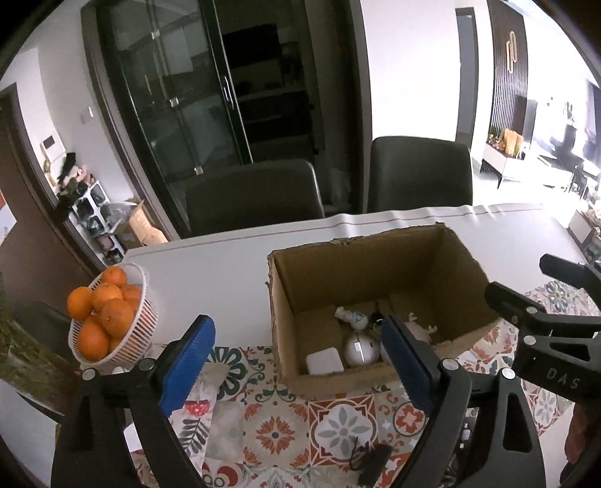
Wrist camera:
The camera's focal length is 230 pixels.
### Is the point at 398,293 nearer to the camera than the point at 176,168, or the other way round? Reply in plain English.
It's the point at 398,293.

### depth from camera for the point at 112,243
Reply in plain English.
Close to 134.9 centimeters.

### Are the camera and the point at 310,173 less than 21 centimeters apart? Return a boolean.
False

### Tell me the distance between the point at 112,243 and the point at 310,173. Reply in plain English.
Around 167.2 centimeters.

### For this image, determine the depth of the point at 406,268. Reply in plain English.
About 31.4 centimeters from the camera.

### Would you say the point at 248,232 sits under 80 centimeters away from the camera? Return a boolean.
True

### I'd like to know the distance between the point at 248,232 and the point at 398,293. Reply in plain English.
Close to 36.8 centimeters.

### In this picture, how far from the camera is the point at 166,315? Reply in plain English.
41.2 centimeters.

